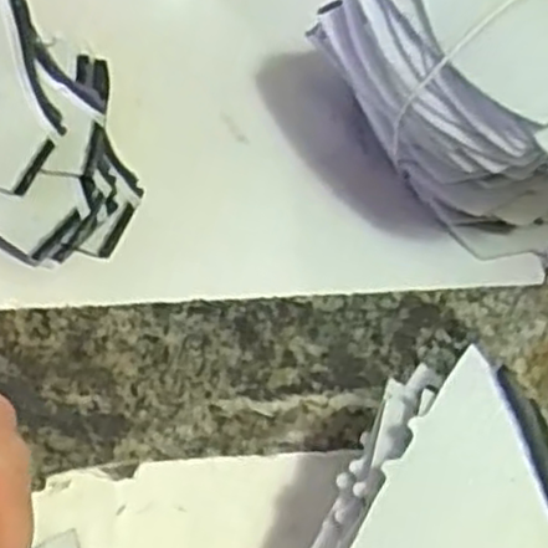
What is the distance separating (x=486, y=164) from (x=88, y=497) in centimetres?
16.6

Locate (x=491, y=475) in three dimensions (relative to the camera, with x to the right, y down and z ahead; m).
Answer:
(0.054, 0.051, 0.224)

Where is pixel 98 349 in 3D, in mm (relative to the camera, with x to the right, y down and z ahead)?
(-55, 24, 278)

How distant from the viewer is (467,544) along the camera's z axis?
0.214m

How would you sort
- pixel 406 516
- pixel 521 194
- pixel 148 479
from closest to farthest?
1. pixel 406 516
2. pixel 148 479
3. pixel 521 194

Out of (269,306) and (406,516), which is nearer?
(406,516)

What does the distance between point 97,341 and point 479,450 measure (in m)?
0.122

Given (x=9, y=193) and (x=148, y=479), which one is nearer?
(x=148, y=479)

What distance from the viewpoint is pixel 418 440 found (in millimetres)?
226

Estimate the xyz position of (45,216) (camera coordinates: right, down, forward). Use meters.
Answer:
(-0.082, -0.020, 0.319)

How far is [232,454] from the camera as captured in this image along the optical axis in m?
0.267

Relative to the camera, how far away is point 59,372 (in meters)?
0.272

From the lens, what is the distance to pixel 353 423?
27.9 centimetres

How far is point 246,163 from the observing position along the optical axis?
0.363m

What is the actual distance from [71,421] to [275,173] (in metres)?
0.142

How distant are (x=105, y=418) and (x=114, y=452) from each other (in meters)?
0.012

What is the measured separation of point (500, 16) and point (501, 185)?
6.0 centimetres

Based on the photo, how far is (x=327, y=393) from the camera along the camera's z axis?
28.2cm

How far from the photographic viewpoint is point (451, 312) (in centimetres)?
30.4

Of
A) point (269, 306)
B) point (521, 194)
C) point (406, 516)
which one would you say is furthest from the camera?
point (521, 194)

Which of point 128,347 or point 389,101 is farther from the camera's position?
point 389,101

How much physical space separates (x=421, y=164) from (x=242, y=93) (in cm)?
8.7

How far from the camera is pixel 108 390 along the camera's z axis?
0.271 meters
